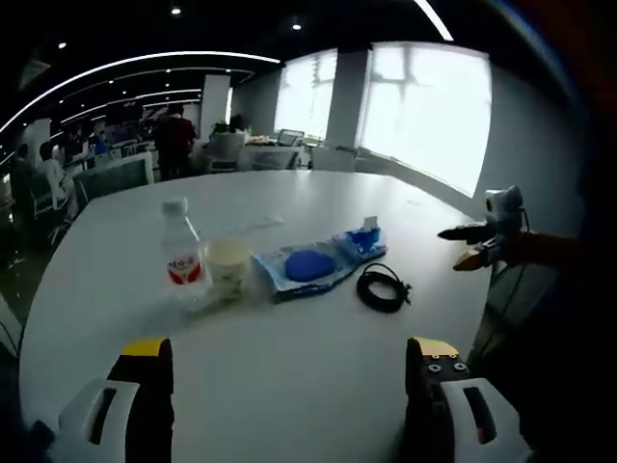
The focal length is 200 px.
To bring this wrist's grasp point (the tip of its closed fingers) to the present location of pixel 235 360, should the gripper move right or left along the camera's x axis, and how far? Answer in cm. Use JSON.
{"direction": "left", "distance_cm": 8.9}

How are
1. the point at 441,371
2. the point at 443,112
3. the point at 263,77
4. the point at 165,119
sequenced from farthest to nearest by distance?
the point at 263,77, the point at 165,119, the point at 443,112, the point at 441,371

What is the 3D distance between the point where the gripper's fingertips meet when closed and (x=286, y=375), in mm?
172

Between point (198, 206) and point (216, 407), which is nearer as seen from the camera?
point (216, 407)

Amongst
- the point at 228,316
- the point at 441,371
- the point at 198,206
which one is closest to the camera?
the point at 441,371

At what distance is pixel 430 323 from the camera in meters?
0.32

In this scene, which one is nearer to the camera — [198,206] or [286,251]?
[286,251]

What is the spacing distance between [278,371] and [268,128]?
472.0 cm

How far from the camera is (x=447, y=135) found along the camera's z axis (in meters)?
1.46

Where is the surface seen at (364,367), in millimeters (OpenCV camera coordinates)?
(96, 182, 252)

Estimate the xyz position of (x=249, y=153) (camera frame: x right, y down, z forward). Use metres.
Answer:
(-0.299, -0.535, 1.099)

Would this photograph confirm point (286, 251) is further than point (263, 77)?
No

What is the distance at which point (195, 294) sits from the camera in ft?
0.91

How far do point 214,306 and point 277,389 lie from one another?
17.7 cm

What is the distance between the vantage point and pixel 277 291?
0.37m

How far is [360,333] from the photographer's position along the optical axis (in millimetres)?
304

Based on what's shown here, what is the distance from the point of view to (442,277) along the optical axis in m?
0.44

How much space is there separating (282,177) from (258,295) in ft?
2.39

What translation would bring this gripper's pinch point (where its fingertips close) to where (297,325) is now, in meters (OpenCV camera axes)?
(-0.001, 0.079, 0.185)

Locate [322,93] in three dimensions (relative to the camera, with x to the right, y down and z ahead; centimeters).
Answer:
(37.5, -250.9, 269.6)

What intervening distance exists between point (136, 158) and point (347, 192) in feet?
3.49

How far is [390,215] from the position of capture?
712 millimetres

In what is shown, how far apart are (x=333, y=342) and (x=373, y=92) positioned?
9.522ft

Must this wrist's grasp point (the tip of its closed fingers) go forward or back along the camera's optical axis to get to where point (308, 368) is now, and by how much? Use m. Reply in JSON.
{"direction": "forward", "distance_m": 0.125}

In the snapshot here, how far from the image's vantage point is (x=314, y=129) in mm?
3128

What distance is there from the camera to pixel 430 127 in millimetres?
1597

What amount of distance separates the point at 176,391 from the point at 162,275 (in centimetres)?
25.1
